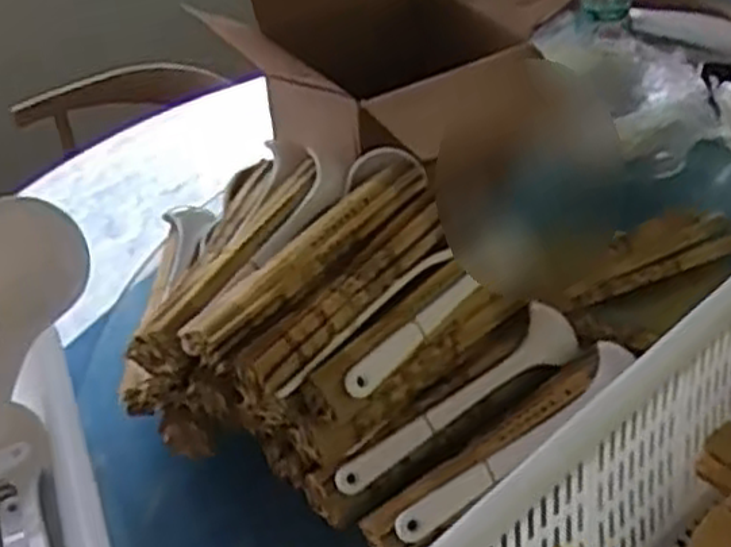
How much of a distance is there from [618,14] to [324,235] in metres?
0.711

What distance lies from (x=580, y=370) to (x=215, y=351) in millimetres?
308

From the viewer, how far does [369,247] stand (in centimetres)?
76.5

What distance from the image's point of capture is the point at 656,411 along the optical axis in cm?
62.8

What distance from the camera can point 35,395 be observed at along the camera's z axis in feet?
2.674

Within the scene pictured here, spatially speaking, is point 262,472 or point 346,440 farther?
point 262,472

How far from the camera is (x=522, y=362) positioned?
2.650 feet

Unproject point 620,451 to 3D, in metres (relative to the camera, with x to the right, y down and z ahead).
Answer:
(0.166, 0.116, 0.612)

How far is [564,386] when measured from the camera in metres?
0.773

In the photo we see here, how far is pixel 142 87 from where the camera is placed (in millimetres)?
1704

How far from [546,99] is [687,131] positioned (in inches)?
7.47

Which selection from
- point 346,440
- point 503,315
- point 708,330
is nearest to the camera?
point 708,330

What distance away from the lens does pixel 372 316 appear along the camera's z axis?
74.6 cm

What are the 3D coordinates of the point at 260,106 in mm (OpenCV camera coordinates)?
(-169, -268, 1483)

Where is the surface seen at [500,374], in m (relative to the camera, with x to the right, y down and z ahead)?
(0.115, 0.086, 0.800)

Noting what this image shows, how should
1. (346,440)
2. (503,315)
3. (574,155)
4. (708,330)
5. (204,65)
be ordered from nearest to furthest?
(708,330) → (346,440) → (503,315) → (574,155) → (204,65)

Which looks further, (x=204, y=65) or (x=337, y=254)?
(x=204, y=65)

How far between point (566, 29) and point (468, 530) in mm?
843

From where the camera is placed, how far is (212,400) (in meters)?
0.755

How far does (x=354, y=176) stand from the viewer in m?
0.837

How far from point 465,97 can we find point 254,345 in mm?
390

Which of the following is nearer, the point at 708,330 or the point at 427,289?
the point at 708,330

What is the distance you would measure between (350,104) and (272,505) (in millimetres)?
377
